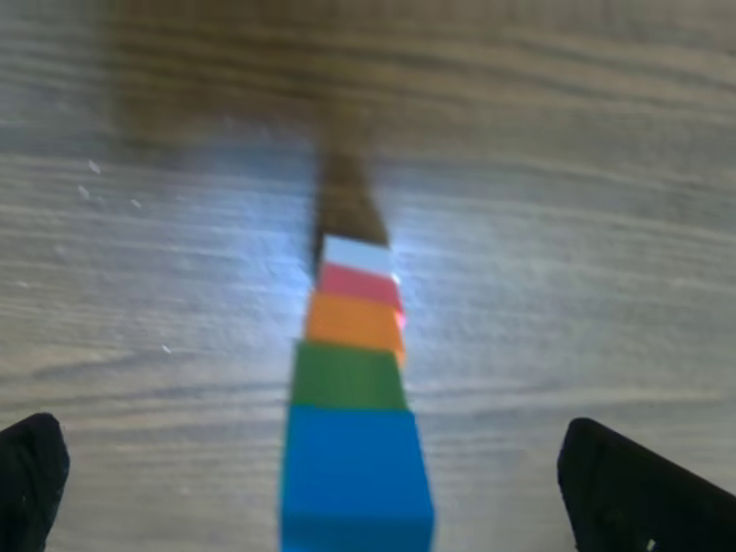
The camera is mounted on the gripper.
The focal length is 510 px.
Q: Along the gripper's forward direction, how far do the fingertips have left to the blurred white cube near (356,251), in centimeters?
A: 10.1 centimeters
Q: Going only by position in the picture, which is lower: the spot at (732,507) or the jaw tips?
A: the spot at (732,507)
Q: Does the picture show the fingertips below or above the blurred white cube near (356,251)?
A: below
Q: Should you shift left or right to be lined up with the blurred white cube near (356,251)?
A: right
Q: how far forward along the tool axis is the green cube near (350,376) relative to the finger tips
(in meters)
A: 0.024 meters
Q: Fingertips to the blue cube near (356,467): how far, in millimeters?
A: 9 millimeters
